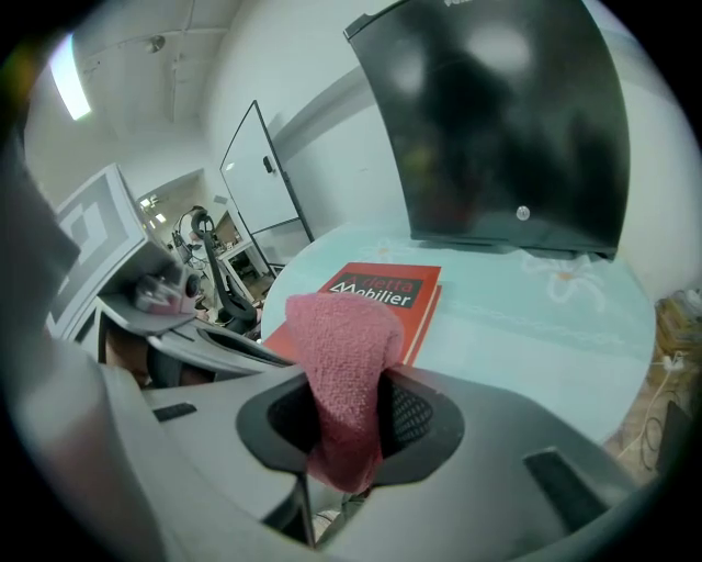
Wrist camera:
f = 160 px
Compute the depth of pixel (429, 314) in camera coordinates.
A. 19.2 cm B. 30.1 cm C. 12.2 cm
A.
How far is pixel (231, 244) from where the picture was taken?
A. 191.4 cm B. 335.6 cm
A.
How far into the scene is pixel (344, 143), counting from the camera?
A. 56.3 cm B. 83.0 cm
B.
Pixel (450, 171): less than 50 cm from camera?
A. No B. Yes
B.
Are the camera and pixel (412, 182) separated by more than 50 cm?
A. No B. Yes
A.
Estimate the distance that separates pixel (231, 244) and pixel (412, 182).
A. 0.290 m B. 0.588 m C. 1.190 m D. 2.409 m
D.
